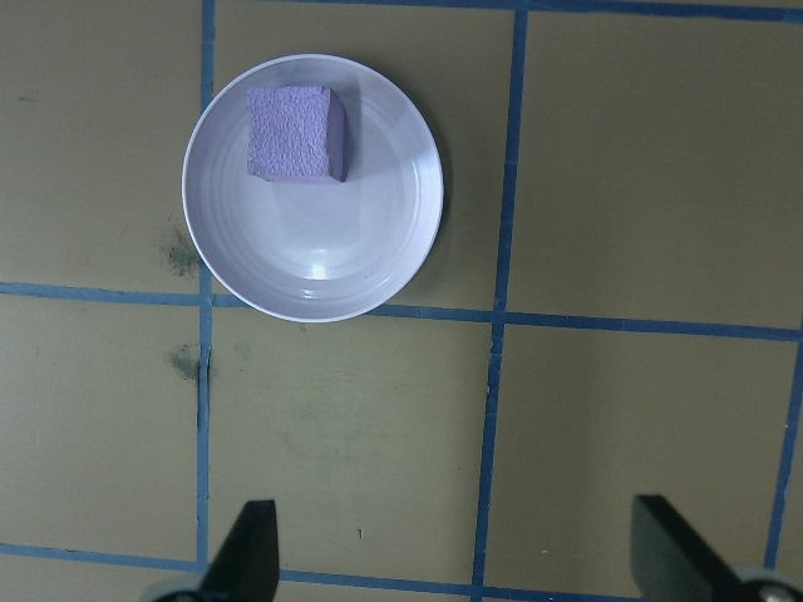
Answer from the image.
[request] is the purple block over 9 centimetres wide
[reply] No
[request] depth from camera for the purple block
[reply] 39.6 centimetres
